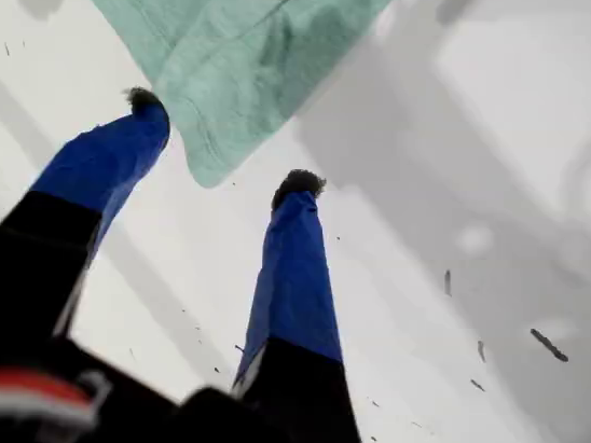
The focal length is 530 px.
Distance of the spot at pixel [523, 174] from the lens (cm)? 18.0 centimeters.
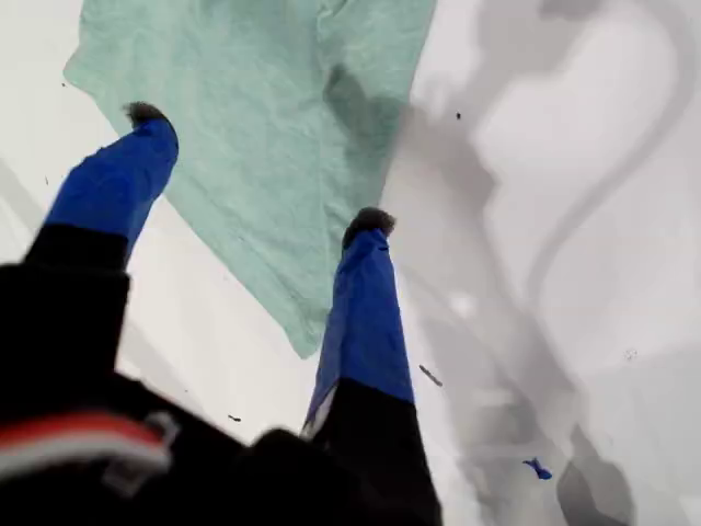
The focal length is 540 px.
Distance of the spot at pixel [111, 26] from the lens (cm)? 33.2 centimeters.
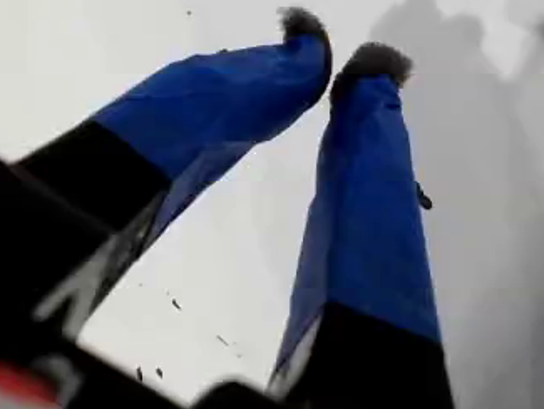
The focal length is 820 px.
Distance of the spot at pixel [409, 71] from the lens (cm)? 18.2 centimeters.
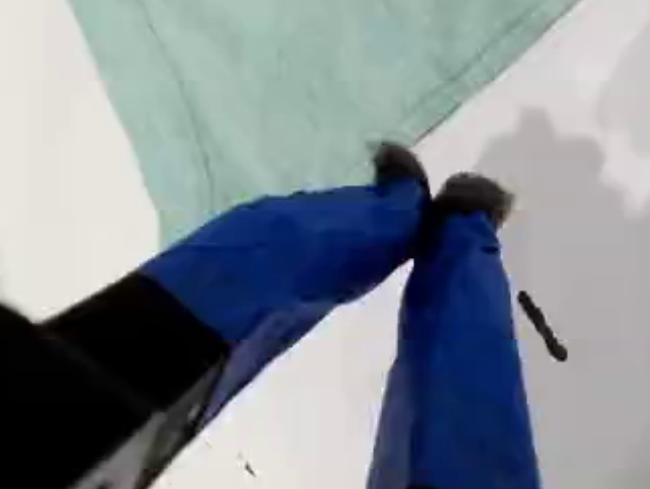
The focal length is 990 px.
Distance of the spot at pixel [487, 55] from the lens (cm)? 18.4 centimeters.
